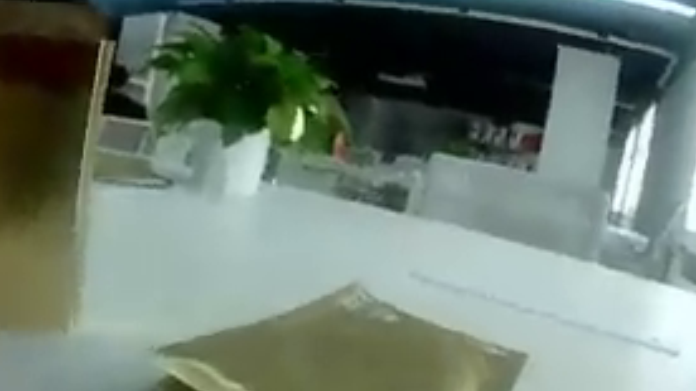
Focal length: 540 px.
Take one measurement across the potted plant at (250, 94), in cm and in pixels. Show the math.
Actual size ~ 24.7 cm
Edge pixels: (192, 129), (309, 59)
Size in pixels = sqrt((309 - 192)**2 + (129 - 59)**2) = 136 px
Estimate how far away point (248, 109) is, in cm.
89.0
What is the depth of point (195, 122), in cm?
92.7
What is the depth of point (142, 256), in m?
0.440
